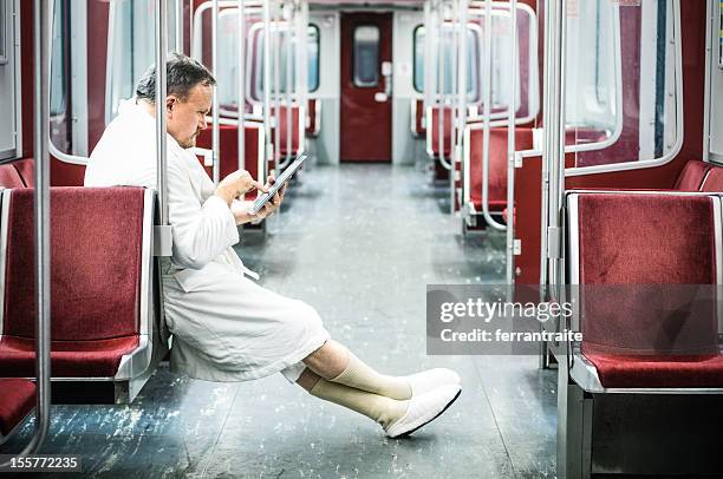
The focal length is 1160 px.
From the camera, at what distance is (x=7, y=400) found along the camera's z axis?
107 inches

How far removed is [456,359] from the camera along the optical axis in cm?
494

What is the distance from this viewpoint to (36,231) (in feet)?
7.52

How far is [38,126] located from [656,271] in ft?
6.28

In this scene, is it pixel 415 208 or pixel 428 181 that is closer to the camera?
pixel 415 208

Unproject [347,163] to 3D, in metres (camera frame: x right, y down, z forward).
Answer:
(-0.20, -1.12, 17.14)

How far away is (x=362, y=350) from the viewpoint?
510 cm

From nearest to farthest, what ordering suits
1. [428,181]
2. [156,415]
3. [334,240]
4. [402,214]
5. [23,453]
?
[23,453] → [156,415] → [334,240] → [402,214] → [428,181]

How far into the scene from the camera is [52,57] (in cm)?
499

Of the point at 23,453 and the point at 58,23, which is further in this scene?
the point at 58,23

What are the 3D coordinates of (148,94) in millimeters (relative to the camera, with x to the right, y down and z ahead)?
(-617, -419, 3367)

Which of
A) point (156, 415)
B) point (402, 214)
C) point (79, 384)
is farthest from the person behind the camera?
point (402, 214)

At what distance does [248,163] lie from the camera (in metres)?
7.75

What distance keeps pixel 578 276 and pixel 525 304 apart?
7.96 ft

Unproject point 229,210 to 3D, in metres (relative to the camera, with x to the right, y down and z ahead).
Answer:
(-0.38, -0.08, 3.33)

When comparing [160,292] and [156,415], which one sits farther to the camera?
[156,415]

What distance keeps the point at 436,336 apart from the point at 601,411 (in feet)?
7.09

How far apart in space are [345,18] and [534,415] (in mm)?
13746

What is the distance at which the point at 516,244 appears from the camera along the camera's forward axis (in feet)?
18.3

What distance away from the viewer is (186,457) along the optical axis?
3.57 meters

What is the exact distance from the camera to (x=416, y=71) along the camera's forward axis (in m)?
17.0

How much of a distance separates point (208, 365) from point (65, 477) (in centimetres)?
51

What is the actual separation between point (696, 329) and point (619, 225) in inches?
14.7
